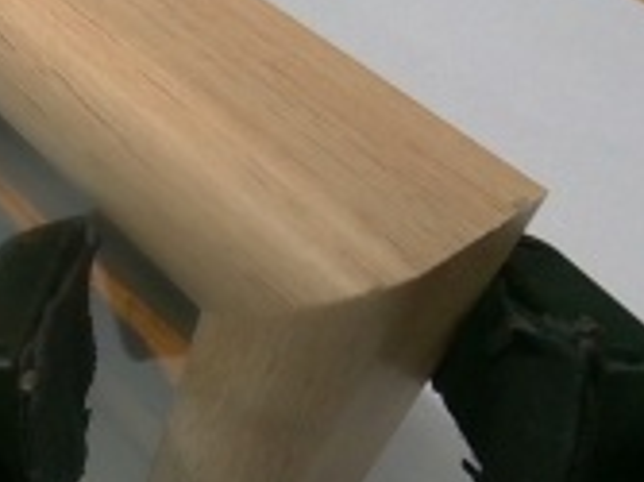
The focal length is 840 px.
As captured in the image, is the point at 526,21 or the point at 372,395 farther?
the point at 526,21

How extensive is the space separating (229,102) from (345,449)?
0.037 meters

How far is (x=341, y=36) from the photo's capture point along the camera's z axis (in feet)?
0.945

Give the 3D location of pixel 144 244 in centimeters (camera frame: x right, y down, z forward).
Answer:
(-1.6, 0.0, 7.3)

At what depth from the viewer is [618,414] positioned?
0.074 meters

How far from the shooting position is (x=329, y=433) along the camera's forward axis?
0.254 ft

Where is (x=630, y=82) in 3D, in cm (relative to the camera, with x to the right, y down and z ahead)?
(9.8, -5.1, 29.2)

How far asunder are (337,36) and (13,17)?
21.6 cm

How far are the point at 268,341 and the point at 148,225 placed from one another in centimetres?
1.5

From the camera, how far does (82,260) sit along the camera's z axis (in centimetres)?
8.0

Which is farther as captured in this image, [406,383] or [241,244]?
[406,383]

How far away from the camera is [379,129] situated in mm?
79

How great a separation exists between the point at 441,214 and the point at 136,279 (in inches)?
1.15

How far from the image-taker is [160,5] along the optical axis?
8.7 cm

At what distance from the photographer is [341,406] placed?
7.5 cm

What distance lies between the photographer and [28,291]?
0.237 ft

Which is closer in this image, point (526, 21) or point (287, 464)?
point (287, 464)

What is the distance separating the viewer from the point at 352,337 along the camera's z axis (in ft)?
0.218

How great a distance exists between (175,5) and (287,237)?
3.5cm

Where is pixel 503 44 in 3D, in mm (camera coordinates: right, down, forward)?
(60, -66, 297)

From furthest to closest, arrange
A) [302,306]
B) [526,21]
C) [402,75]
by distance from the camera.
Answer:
[526,21] → [402,75] → [302,306]

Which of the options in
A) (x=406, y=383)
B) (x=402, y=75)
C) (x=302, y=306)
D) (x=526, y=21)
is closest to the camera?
(x=302, y=306)
